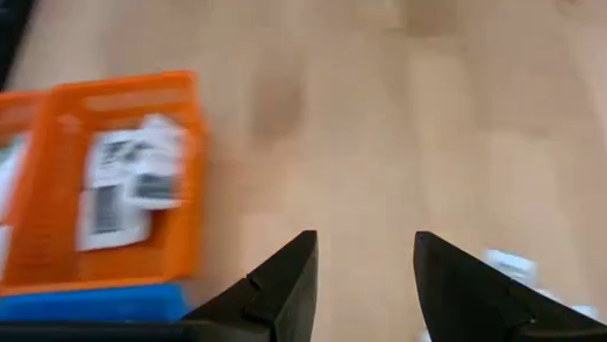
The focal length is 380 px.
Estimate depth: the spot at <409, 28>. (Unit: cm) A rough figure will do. 33 centimetres.
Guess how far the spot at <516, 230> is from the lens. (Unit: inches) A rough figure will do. About 10 inches.
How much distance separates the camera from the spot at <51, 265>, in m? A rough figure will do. Approximately 0.27 metres.
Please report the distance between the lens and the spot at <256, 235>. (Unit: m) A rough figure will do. Its depth is about 0.28 metres.
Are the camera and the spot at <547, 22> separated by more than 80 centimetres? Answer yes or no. No.
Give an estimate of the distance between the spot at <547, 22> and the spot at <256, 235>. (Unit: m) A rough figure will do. It's about 0.30 metres.
